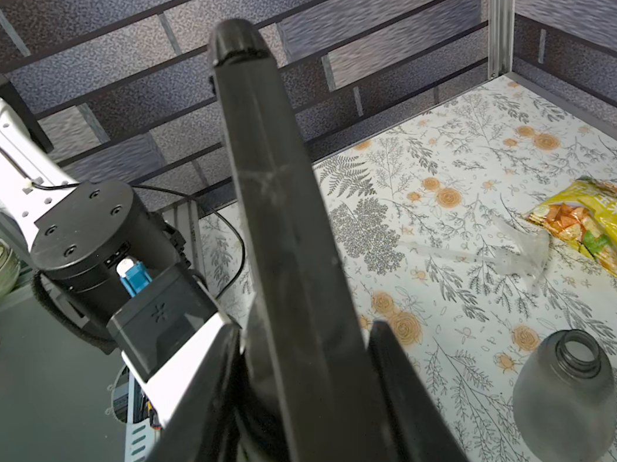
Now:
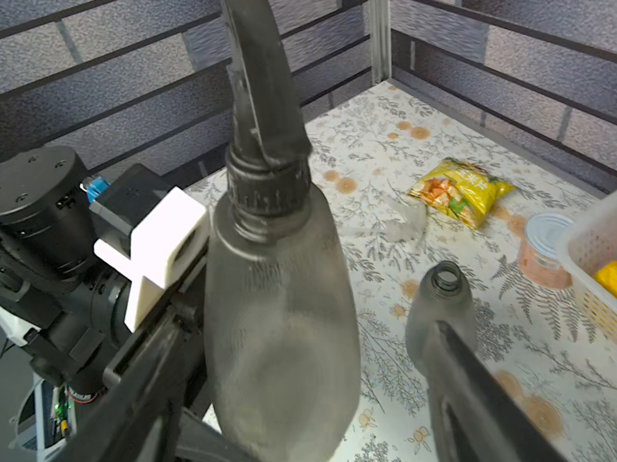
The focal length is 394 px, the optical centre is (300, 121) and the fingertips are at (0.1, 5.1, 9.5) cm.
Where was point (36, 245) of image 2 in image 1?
[86, 298]
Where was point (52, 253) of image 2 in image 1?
[103, 303]
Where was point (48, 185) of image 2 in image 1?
[101, 239]
